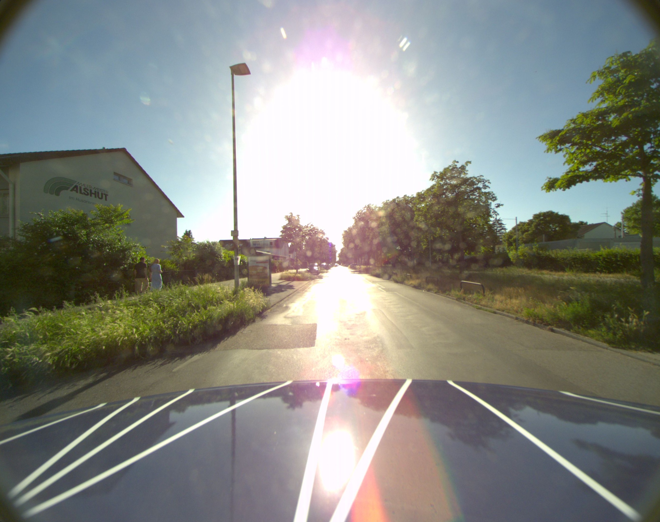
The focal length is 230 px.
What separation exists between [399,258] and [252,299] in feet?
182

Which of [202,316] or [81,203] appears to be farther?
[81,203]

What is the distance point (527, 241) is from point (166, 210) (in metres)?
47.8

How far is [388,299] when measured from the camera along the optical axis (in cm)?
1064

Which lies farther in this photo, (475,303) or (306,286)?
(306,286)

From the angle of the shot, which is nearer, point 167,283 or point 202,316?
point 202,316

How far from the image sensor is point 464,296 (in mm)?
9582

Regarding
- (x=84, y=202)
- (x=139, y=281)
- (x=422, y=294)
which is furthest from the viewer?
(x=84, y=202)

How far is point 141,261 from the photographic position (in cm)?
975

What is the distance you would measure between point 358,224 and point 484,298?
159 feet

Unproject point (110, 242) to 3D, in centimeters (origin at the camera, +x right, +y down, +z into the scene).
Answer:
(-899, -84, 944)

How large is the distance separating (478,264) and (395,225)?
1292cm

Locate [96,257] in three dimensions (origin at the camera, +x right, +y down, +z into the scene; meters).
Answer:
(-9.05, -0.22, 8.91)

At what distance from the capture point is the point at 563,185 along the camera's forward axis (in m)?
6.70

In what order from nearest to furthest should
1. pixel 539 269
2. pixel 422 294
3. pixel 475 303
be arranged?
pixel 475 303, pixel 422 294, pixel 539 269

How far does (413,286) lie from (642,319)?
10.0m

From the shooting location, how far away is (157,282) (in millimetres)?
9829

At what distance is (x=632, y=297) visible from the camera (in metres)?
5.93

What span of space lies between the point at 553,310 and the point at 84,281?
15.1m

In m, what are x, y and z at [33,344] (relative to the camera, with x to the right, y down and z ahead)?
(-4.85, 1.32, 3.78)

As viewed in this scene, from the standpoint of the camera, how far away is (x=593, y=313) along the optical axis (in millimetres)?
5001

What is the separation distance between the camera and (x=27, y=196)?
1082 centimetres

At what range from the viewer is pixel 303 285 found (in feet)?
59.0
